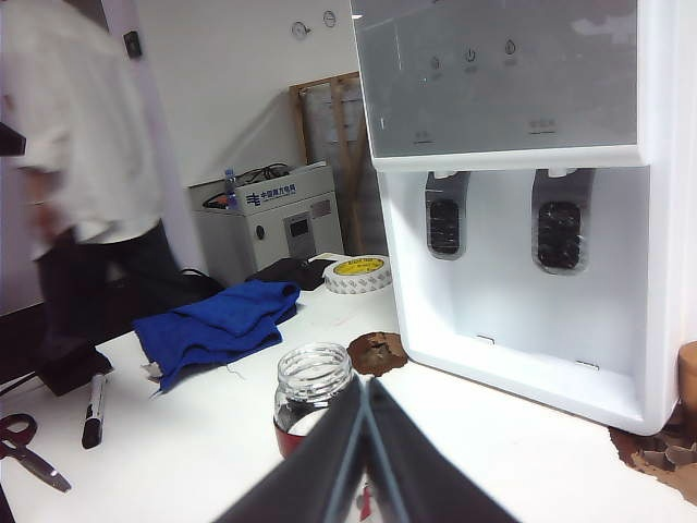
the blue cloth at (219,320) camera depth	26.5 in
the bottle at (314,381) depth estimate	11.3 in
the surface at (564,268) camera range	14.5 in
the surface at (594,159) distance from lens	12.4 in
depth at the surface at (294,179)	77.9 in
